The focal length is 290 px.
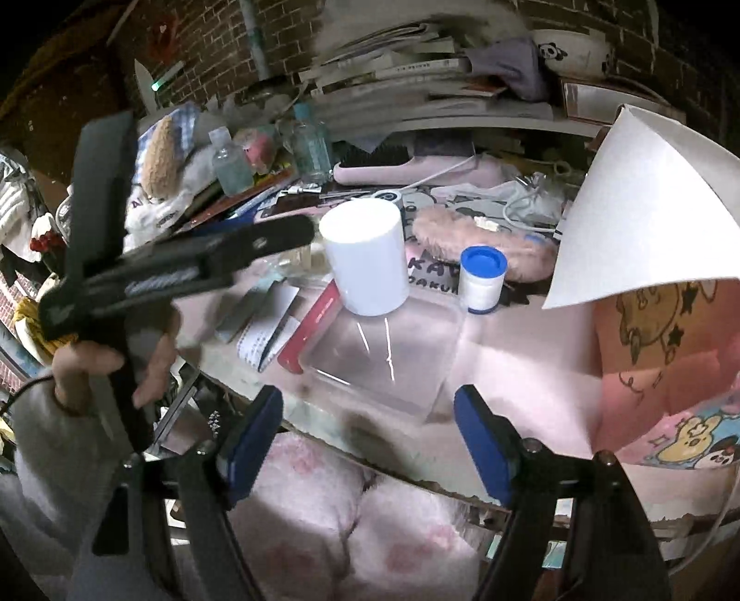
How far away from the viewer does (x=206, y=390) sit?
2.478ft

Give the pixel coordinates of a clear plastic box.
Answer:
(384,356)

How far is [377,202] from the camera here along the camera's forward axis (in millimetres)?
136

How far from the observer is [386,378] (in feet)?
0.523

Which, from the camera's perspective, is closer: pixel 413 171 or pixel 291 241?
pixel 291 241

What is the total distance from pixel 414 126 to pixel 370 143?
56 millimetres

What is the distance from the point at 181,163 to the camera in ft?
0.916

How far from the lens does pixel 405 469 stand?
0.125 meters

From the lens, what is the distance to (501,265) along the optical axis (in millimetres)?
154

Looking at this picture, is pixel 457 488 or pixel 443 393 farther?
pixel 443 393

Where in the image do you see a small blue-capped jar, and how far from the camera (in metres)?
[481,280], 0.154 metres

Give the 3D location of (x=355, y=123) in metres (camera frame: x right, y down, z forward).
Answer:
(-0.018, -0.241, 0.302)

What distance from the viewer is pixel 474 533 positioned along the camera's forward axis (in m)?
0.153

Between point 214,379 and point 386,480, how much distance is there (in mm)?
231

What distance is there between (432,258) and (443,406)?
12.0cm

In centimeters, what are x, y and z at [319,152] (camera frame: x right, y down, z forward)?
(-6.4, -20.6, 31.8)

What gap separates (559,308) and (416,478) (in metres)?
0.145

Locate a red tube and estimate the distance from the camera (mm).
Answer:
[310,328], 170 mm

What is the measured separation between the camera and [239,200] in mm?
326

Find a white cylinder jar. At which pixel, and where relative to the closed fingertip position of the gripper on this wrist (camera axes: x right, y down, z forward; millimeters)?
(365,259), offset (-3, -60, -4)

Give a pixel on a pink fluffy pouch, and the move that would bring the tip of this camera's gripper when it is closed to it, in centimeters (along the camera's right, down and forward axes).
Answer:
(481, 241), offset (7.4, -8.5, 4.7)

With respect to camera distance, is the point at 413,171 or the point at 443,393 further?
the point at 413,171
